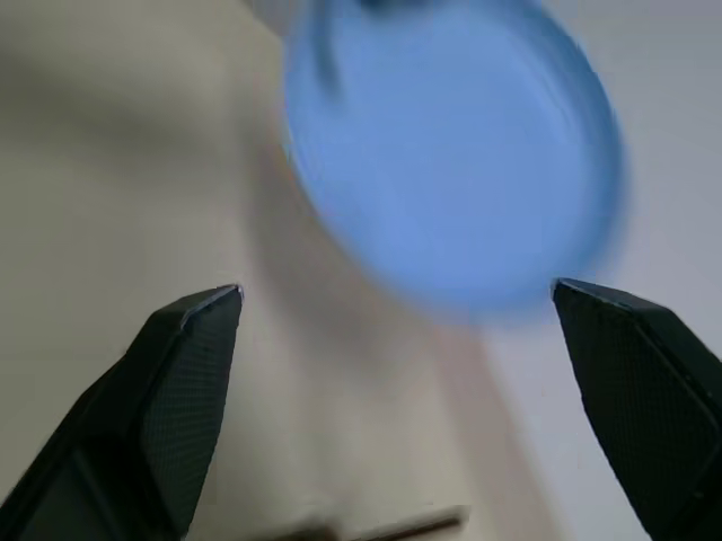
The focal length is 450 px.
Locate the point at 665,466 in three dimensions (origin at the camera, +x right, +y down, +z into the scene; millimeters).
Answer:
(47, 30, 67)

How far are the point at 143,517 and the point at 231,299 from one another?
0.05 meters

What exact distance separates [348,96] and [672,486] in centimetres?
18.9

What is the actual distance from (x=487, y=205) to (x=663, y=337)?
162 mm

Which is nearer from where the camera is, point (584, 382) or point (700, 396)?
point (700, 396)

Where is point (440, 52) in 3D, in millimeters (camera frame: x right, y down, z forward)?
(43, -110, 222)

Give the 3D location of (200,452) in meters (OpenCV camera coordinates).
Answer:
(-0.027, 0.032, 0.078)

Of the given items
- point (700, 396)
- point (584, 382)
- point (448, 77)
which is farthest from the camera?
point (448, 77)

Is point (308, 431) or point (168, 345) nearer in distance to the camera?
point (168, 345)

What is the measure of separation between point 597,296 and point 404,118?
15.5 cm

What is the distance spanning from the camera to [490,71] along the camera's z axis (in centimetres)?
23.1

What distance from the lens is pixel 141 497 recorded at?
0.203 feet

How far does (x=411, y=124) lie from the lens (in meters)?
0.22

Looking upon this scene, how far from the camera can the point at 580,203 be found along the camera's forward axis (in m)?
0.23

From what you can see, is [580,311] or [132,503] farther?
[580,311]

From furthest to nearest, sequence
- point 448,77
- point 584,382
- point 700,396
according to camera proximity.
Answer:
point 448,77 > point 584,382 > point 700,396

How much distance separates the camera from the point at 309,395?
0.989 ft

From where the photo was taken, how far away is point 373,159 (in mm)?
210

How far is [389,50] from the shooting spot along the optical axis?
8.36 inches

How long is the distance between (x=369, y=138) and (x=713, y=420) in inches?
6.99

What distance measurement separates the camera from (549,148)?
0.773 feet

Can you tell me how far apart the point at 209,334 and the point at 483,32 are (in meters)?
0.22

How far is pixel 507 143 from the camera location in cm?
23.1
